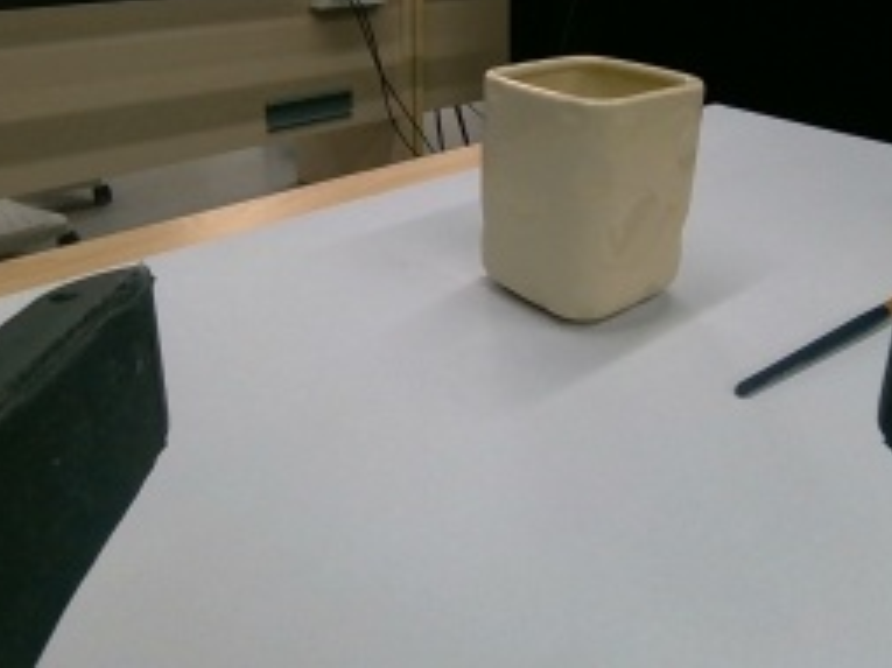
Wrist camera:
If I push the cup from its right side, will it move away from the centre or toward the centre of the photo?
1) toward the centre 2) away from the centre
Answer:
1)
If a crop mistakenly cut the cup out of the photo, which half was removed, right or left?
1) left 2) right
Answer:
2)
